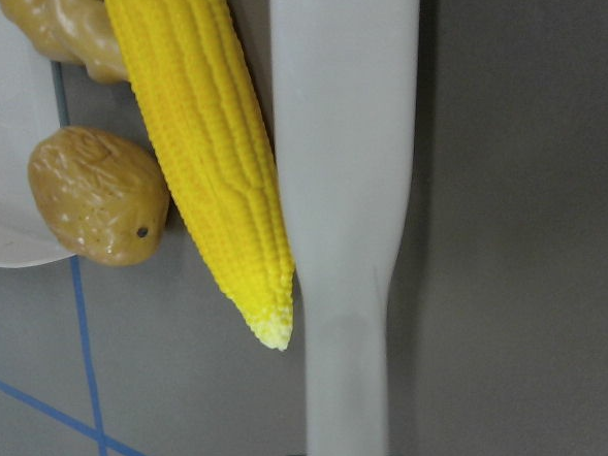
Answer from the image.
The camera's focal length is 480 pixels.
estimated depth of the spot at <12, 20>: 28 centimeters.
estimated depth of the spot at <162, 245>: 28 centimeters.
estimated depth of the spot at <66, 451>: 41 centimeters.
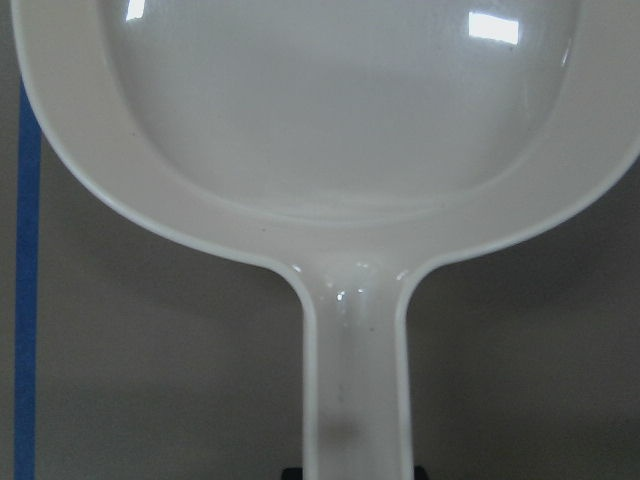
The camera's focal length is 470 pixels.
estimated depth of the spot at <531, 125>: 20 centimeters.
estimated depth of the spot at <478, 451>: 22 centimeters.
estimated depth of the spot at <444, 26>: 20 centimeters.
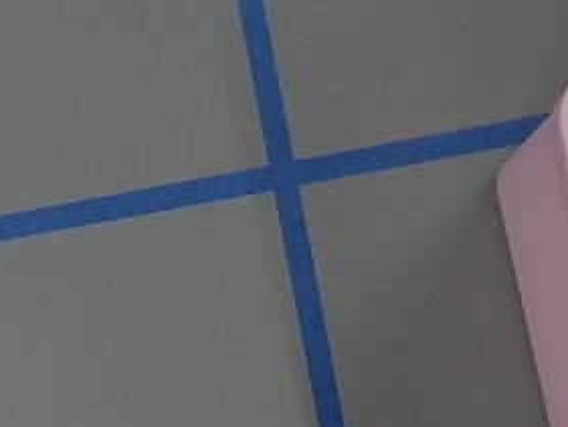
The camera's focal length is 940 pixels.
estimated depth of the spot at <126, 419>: 36 centimeters.
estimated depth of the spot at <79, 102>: 38 centimeters.
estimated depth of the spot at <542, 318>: 34 centimeters.
